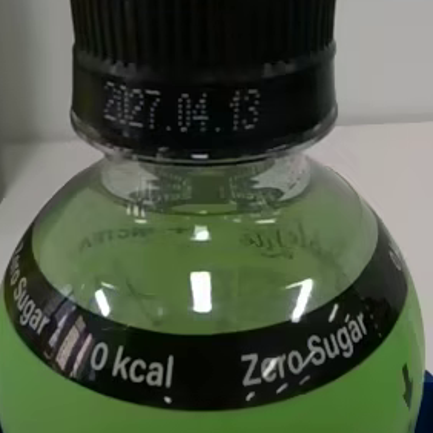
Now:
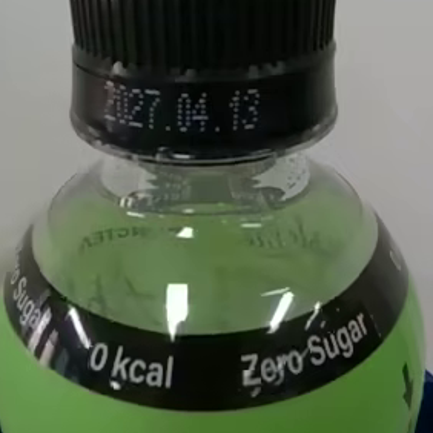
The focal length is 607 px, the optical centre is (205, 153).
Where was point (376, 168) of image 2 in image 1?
out of view
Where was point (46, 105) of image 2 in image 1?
out of view
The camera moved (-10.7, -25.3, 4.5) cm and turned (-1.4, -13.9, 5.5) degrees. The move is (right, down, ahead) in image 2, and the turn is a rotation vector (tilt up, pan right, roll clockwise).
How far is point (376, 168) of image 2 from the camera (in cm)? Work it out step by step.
Match in image 1: out of view, so can't triangulate
Depth ≈ 36.3 cm
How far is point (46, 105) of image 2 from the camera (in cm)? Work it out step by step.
Match in image 1: out of view, so can't triangulate
Depth ≈ 38.1 cm
